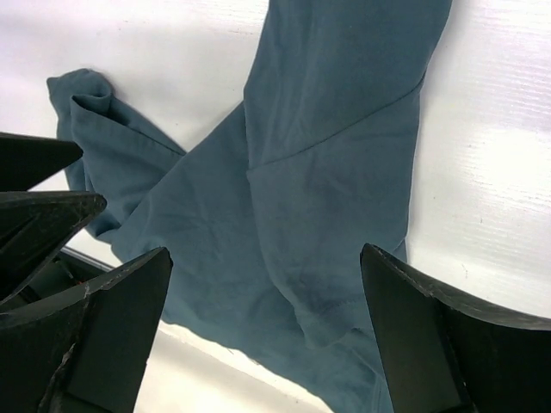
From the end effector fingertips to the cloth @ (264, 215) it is 10.9 cm.
